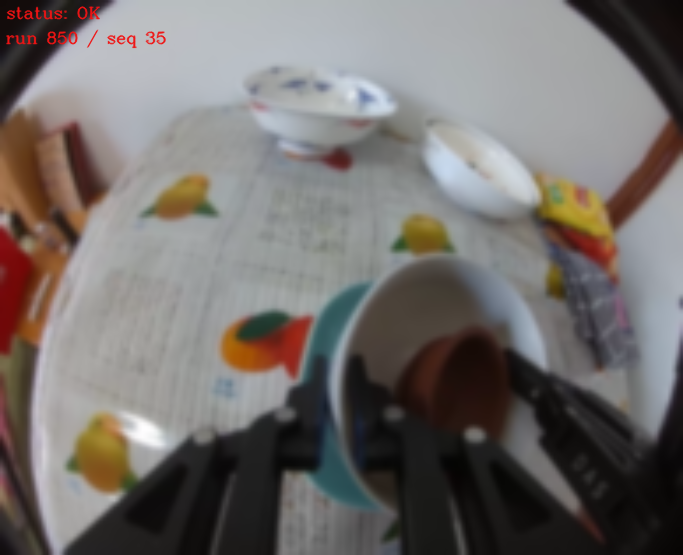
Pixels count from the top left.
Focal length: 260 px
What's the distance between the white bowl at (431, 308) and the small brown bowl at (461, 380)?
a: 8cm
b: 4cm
b: 4cm

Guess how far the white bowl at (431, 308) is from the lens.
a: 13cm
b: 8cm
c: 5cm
a: 13cm

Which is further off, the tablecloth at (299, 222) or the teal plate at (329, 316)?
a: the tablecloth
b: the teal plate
a: the tablecloth

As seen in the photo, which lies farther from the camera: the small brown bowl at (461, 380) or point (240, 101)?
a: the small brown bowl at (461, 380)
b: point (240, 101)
b: point (240, 101)

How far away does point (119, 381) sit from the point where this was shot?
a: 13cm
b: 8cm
a: 13cm

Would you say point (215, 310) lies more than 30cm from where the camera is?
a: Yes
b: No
b: No

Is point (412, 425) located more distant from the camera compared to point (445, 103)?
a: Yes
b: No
b: No

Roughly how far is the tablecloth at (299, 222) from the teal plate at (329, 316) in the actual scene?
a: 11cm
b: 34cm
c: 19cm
a: 11cm

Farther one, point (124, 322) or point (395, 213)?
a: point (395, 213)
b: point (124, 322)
a: point (395, 213)

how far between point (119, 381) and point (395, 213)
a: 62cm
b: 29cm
b: 29cm

